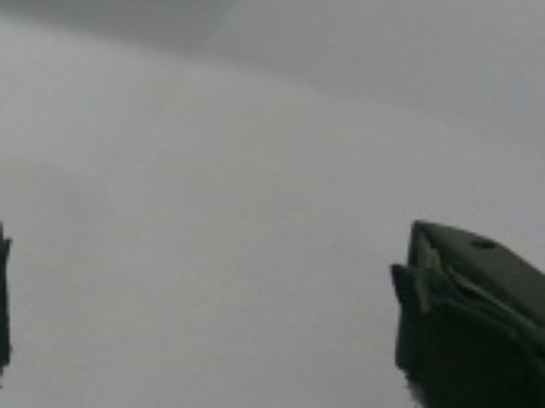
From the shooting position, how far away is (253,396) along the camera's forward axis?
0.17 m

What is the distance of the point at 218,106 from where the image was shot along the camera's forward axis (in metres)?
0.22

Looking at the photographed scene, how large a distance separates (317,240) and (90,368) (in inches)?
2.78

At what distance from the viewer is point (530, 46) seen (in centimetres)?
23.4

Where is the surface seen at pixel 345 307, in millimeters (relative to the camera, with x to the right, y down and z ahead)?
(18, 27, 185)

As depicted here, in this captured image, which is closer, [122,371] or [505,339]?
[505,339]

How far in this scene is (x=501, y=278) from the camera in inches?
3.42

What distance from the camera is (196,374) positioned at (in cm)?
17.5

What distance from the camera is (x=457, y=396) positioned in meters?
0.09

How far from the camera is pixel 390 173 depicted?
20.8 centimetres

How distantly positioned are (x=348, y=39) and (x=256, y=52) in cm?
3.0

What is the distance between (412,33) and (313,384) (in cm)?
12.3

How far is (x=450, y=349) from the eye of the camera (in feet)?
0.29

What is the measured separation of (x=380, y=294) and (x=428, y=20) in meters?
0.10

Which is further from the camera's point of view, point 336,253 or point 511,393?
point 336,253

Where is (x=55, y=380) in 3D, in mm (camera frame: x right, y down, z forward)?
(-56, 46, 173)

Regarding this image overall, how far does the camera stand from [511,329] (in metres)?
0.08

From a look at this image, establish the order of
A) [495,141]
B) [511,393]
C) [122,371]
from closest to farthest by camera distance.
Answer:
[511,393], [122,371], [495,141]

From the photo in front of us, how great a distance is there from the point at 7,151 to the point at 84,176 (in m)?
0.03

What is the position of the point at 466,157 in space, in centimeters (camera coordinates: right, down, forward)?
(5.4, -1.3, 21.1)

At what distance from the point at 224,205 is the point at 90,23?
0.306ft

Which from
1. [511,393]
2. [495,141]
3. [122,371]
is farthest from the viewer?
[495,141]

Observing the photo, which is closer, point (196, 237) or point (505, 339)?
point (505, 339)
